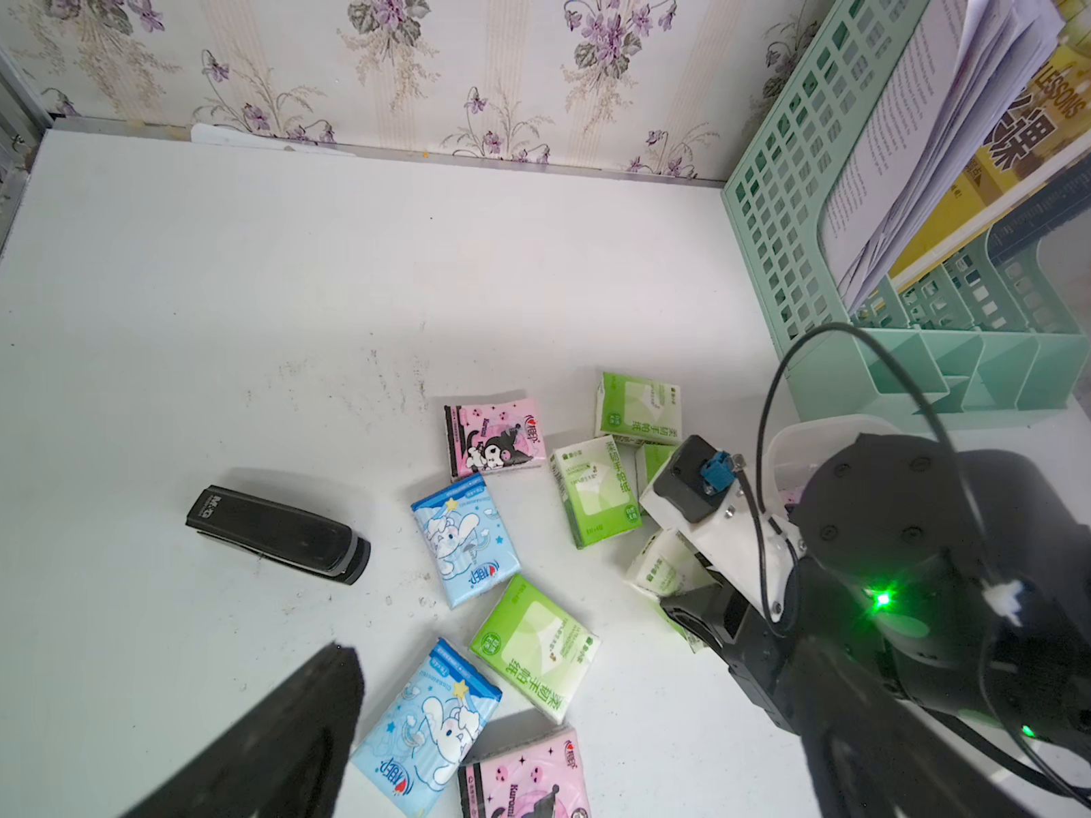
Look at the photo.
Relative to the black stapler, is the camera's pointing error a rightward one? Return JSON.
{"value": "yes"}

If someone looks at a mirrored copy of this photo, which side, right or left, should they search for the mint green lattice organizer seen at (949, 316)? Return JSON.
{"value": "left"}

Between the black stapler and the image centre, which has the smaller pixel x-coordinate, the object or the centre? Return JSON.
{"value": "the object"}

